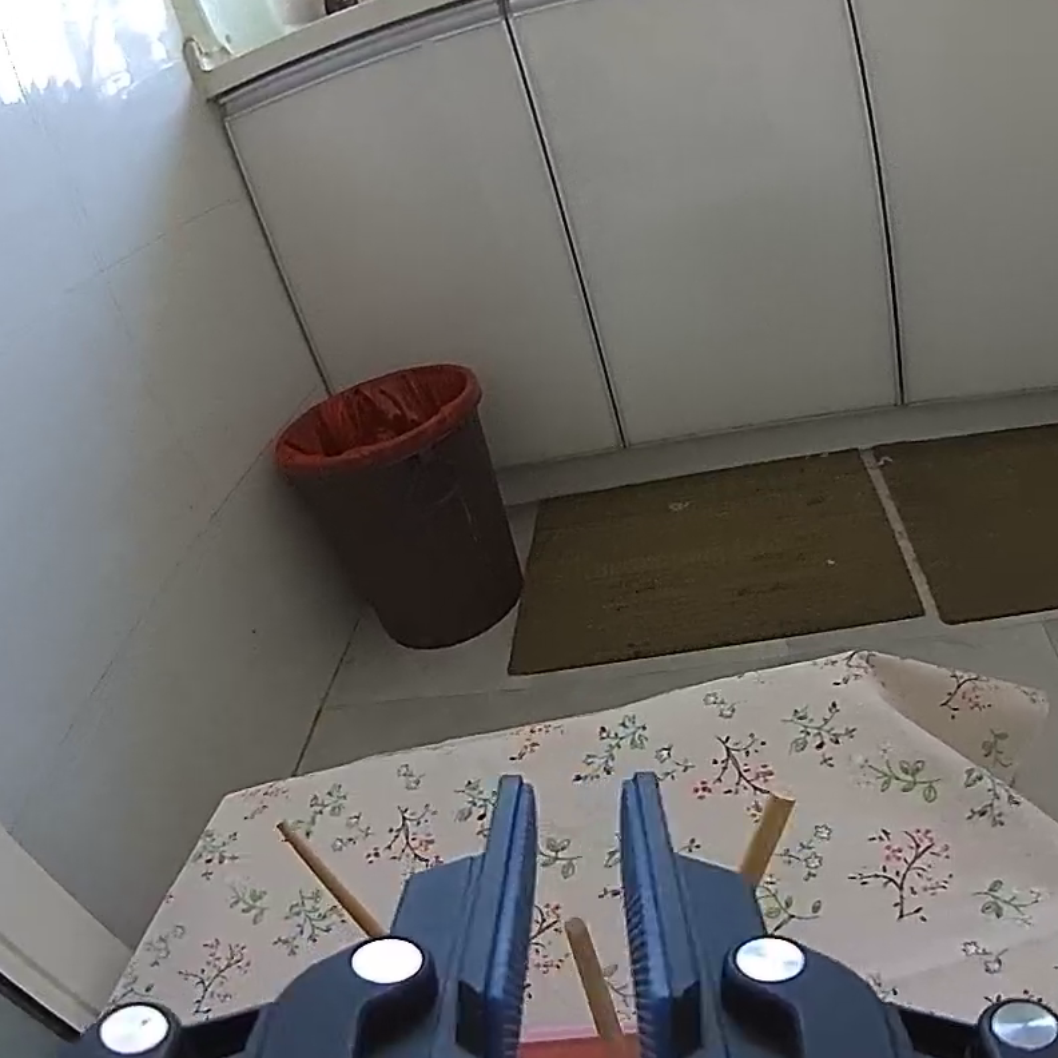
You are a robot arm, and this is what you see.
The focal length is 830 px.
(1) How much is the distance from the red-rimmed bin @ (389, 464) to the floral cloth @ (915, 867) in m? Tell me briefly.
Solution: Estimated: 0.684 m.
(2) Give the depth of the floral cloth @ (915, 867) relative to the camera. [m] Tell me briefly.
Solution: 0.388 m from the camera.
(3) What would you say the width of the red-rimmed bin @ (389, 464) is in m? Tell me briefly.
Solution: 0.218 m, roughly.
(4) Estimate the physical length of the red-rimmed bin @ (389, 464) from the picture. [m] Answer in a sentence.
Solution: It's 0.366 m long.
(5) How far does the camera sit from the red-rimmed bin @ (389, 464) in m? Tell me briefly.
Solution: Looks like 0.877 m.
